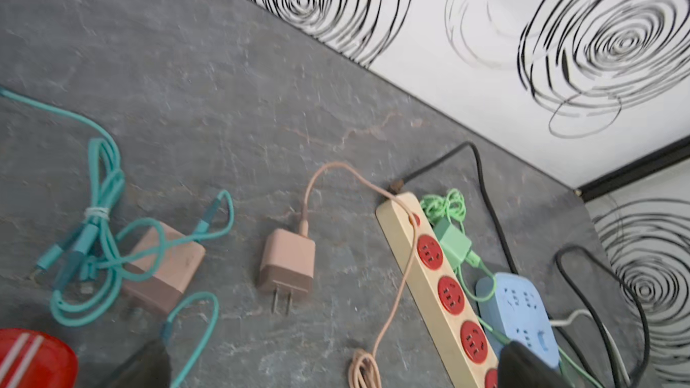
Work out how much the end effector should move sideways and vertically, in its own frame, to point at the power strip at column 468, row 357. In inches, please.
Right: 5.1 in, then down: 8.7 in

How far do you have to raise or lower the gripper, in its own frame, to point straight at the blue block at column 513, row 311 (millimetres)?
Down: 240 mm

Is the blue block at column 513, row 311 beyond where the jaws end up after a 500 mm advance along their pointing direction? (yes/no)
No

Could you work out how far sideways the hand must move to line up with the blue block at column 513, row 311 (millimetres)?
Right: 209 mm

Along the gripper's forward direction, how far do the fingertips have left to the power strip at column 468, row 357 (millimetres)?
About 151 mm

